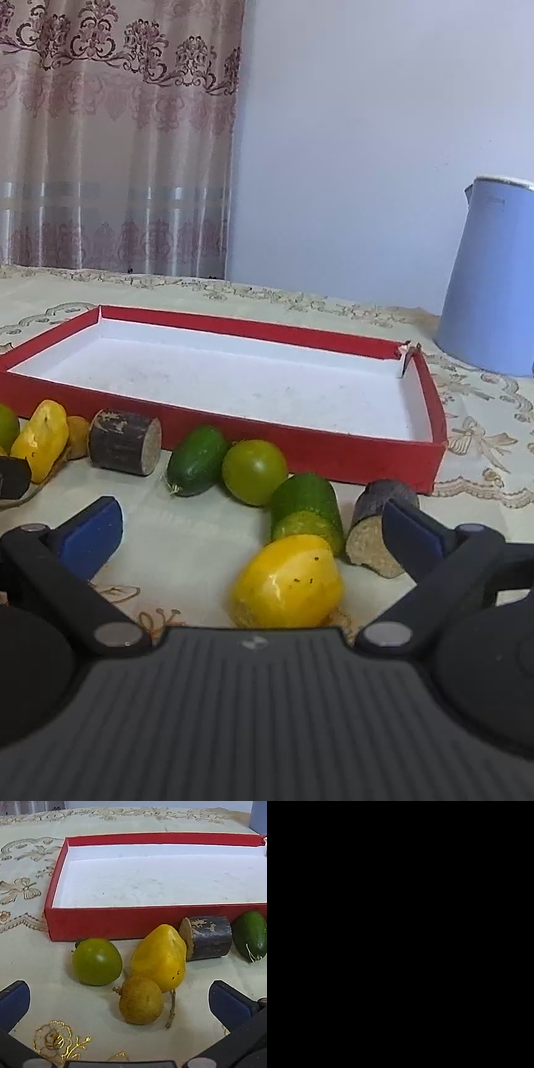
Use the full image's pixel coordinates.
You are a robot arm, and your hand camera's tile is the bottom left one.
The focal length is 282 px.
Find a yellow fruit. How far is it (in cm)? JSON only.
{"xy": [160, 957], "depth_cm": 18.0}
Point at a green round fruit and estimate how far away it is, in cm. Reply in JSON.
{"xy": [97, 962], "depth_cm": 18.7}
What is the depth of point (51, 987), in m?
0.196
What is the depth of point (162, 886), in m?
0.318
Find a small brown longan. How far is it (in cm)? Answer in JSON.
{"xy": [140, 1000], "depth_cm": 15.8}
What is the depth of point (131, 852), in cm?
38.7
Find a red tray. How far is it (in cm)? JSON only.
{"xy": [191, 879], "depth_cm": 33.5}
